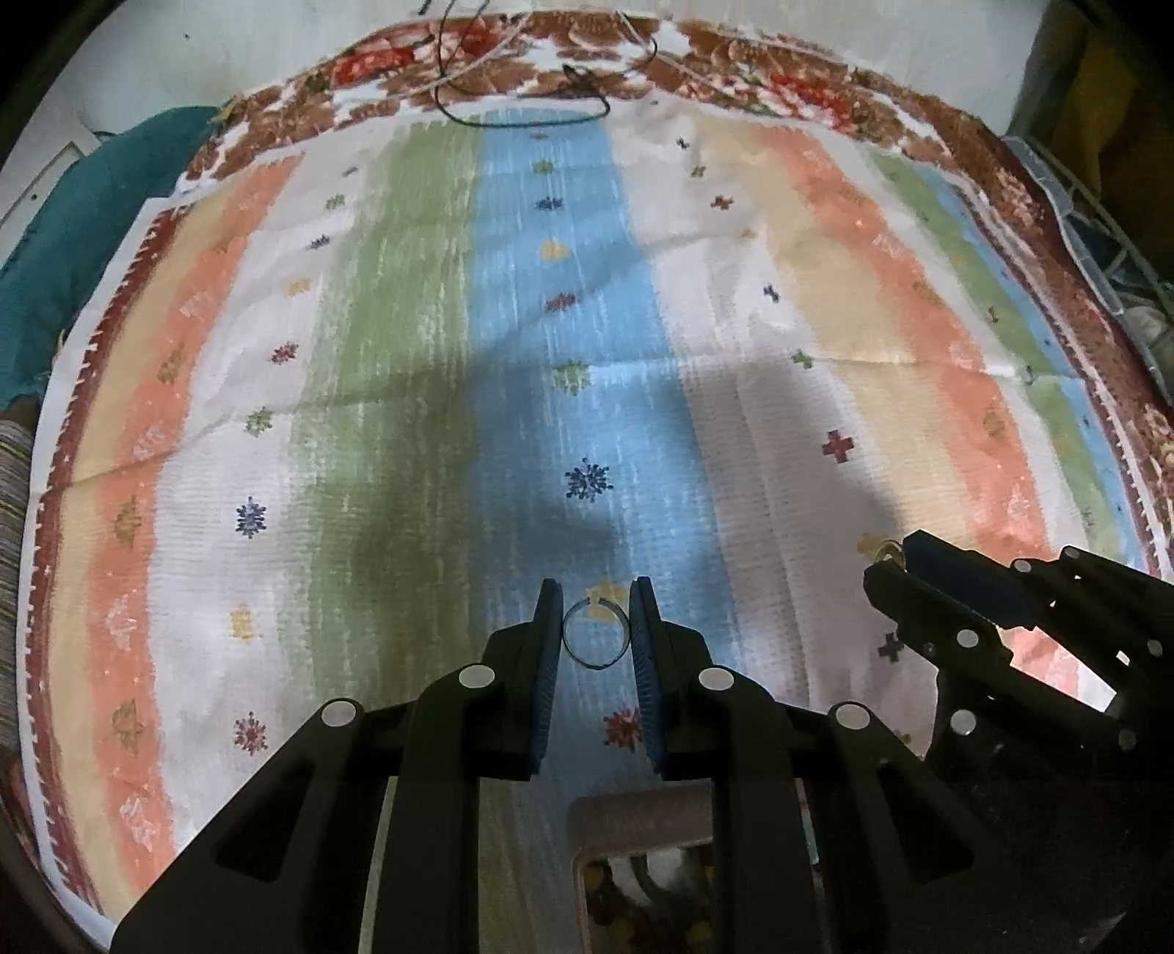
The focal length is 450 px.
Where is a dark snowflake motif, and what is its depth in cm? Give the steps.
Location: (585, 481)
Edge pixels: (566, 494), (607, 467)
Span in the image = sqrt((607 - 566)**2 + (494 - 467)**2) = 49 px
Actual span ~ 2.4 cm
Distance = focal length * actual span / span in the image = 450 * 2.4 / 49 = 22.0 cm
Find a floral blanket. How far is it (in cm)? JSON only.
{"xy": [760, 323], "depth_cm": 26.0}
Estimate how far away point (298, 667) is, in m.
0.168
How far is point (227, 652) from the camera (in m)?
0.164
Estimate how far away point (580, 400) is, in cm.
23.4
